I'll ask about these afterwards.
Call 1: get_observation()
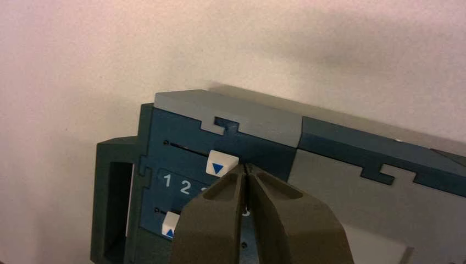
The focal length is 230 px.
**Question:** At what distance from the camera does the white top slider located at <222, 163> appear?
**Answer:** approx. 15 centimeters

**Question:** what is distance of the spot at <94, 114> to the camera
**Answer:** approx. 29 centimeters

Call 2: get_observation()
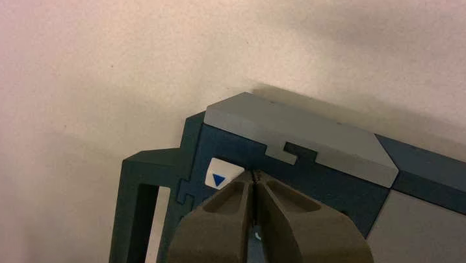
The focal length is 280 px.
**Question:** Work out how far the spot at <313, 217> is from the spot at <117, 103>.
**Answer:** approx. 24 centimeters

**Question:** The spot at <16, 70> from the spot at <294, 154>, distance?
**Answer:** approx. 32 centimeters

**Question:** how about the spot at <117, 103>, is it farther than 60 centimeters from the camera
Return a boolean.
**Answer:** false

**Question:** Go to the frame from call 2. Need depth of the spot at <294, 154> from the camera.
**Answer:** approx. 14 centimeters

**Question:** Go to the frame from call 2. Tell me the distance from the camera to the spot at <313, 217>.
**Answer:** approx. 8 centimeters

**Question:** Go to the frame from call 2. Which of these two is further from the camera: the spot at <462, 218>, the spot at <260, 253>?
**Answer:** the spot at <260, 253>

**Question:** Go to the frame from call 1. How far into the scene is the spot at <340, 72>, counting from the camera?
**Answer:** approx. 20 centimeters

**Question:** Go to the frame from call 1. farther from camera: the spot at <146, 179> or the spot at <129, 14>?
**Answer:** the spot at <129, 14>

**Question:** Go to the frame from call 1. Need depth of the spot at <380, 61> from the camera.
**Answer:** approx. 19 centimeters

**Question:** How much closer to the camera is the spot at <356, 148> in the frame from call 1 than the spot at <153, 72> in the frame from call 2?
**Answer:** 12 centimeters

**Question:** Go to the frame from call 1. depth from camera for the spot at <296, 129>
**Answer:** approx. 14 centimeters

